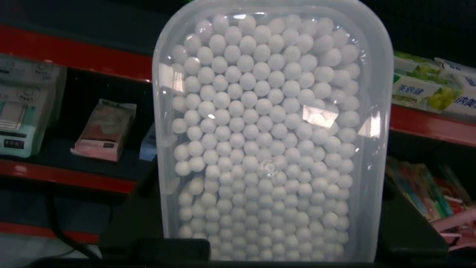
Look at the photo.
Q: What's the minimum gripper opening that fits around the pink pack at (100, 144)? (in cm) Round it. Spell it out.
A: Twelve centimetres.
